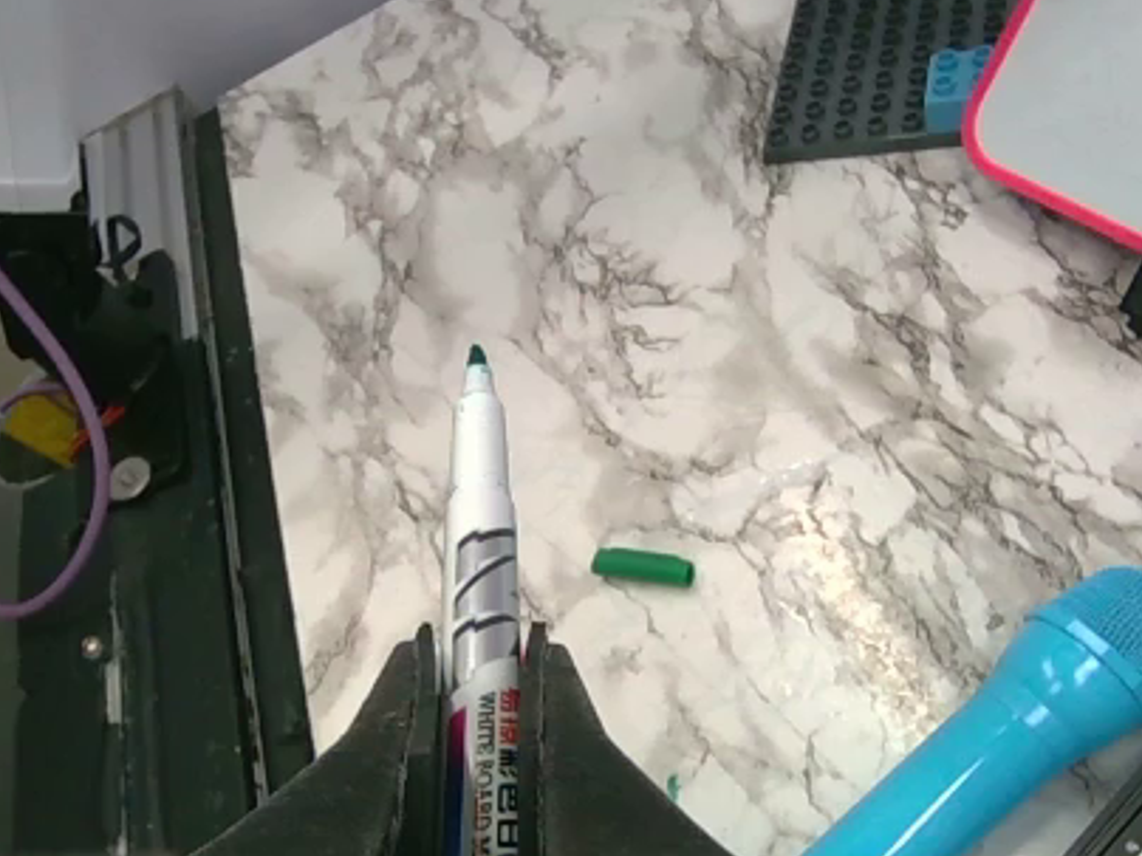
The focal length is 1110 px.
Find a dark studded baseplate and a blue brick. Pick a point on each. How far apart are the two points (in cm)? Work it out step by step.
Dark studded baseplate: pixel (866, 32), depth ≈ 57.3 cm
Blue brick: pixel (956, 69), depth ≈ 50.7 cm
Difference in the image plane ≈ 5.1 cm
Depth difference = 57.3 − 50.7 = 6.6 cm
Total distance = √(difference in the image plane² + depth difference²) = √(5.1² + 6.6²) = 8.3 cm
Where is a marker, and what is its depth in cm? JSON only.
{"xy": [484, 710], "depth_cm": 12.8}
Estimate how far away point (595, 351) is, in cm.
54.2
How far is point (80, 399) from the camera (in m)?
0.617
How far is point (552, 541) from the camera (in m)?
0.495
